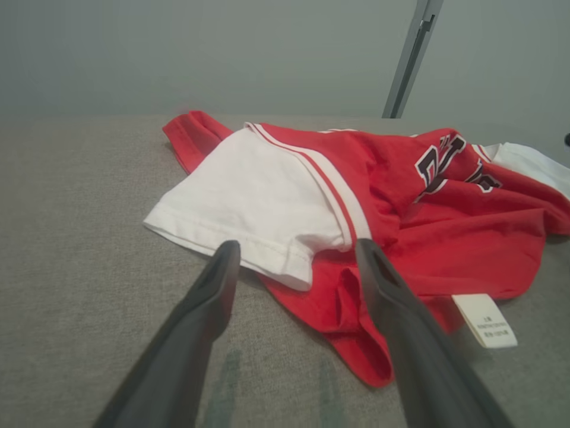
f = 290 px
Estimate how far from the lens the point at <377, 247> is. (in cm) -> 9.2
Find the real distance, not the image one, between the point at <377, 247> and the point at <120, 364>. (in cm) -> 12.9
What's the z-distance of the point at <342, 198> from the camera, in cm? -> 18.2
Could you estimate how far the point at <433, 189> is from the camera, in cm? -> 23.0
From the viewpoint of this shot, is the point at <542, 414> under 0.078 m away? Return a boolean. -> False
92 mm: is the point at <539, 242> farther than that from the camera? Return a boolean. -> True
